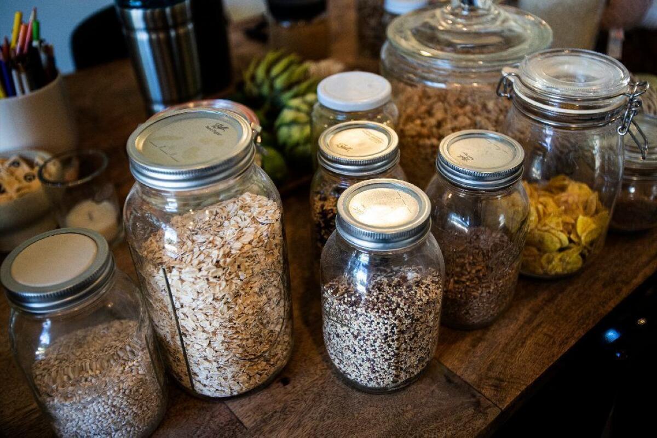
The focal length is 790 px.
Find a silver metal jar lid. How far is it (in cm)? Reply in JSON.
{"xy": [190, 148], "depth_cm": 55.5}
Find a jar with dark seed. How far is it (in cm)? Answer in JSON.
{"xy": [382, 285], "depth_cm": 57.8}
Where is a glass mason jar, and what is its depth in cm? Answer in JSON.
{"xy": [210, 250], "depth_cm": 55.6}
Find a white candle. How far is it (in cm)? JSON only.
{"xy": [94, 217], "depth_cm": 79.1}
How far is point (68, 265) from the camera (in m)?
0.543
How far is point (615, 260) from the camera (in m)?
0.747
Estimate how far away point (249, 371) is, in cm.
61.8
